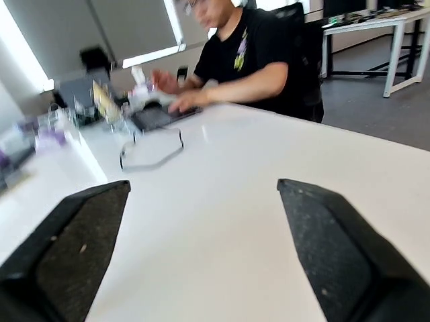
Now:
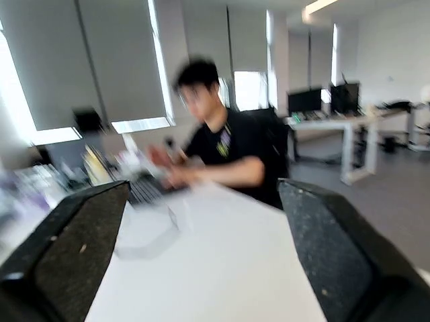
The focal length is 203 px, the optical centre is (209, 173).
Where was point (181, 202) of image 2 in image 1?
[191, 125]
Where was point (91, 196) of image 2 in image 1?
on the gripper
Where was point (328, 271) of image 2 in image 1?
on the gripper
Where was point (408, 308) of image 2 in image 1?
on the gripper
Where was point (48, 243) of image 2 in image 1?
on the gripper
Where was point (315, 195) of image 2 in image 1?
on the gripper
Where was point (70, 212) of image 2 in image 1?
on the gripper
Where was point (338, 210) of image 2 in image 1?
on the gripper
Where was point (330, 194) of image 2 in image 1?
on the gripper
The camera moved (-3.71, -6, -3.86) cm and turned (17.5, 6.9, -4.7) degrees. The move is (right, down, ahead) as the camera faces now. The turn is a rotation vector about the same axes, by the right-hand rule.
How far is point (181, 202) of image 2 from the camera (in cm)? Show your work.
Same point in image 1: (191, 125)
Lens distortion: small
Without the rotation = (191, 125) rotated by (-17.5, -6.9, 4.7) degrees = (168, 185)
Shift in y = 185 - 202 = -17 px
Pixels from centre = 185 - 173 = 12 px
Depth = (focal length * move down - pixels from centre * move ahead) / shift = (203 * (-6) - 12 * (-3.86)) / (-17) = (-1218 - (-46.32)) / (-17) = -1171.68 / (-17) = 68.9 cm
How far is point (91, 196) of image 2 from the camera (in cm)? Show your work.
Same point in image 1: it moves with the camera, so can't triangulate
Depth by eye ≈ 7.3 cm
